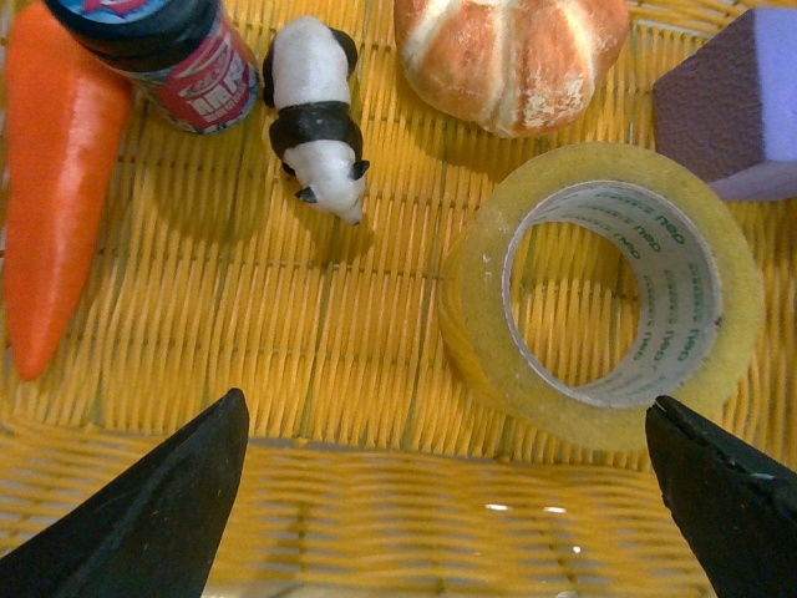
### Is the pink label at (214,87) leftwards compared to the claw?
yes

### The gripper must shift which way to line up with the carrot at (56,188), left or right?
left

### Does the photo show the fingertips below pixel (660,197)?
yes

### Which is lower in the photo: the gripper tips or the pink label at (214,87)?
the gripper tips

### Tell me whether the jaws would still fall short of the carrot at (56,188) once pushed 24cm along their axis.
no

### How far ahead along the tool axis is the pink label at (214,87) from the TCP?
0.119m

